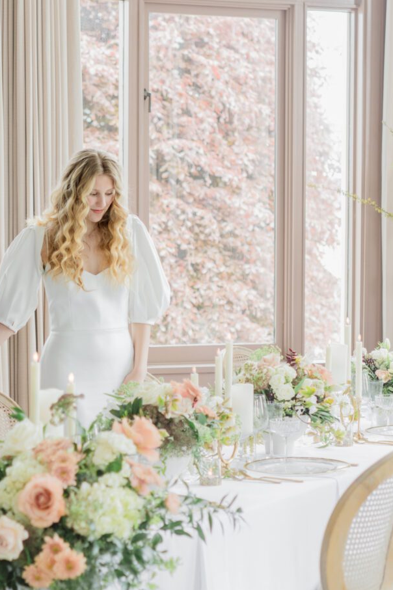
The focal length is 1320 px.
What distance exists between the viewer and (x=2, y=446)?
2.64 m

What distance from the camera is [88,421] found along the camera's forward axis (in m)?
4.17

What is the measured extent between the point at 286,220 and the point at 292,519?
3.50 m

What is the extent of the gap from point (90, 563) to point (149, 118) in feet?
13.6

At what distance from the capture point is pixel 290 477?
12.0ft

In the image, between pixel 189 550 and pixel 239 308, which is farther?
pixel 239 308

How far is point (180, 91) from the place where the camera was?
655 centimetres

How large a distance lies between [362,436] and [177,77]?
271 cm

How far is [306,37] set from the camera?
6.80 m

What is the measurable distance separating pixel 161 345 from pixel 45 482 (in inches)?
160

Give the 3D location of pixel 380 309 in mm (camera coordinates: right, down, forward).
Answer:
(947, 75, 6852)

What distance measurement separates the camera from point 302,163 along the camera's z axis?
680 cm

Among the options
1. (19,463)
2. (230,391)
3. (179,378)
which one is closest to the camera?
(19,463)

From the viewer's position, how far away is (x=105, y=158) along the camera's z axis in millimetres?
4216

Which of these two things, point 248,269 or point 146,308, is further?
point 248,269

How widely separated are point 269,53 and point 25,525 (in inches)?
181

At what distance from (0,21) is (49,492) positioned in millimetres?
3719

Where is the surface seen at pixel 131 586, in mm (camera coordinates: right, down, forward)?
(-129, 579, 2589)

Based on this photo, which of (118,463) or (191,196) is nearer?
(118,463)

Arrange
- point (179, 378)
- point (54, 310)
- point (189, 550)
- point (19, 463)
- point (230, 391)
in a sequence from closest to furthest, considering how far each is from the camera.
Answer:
point (19, 463) < point (189, 550) < point (230, 391) < point (54, 310) < point (179, 378)

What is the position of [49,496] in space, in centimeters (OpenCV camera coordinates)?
(-28, 38, 246)

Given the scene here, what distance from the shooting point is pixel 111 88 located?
6410mm

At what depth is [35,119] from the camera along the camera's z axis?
231 inches
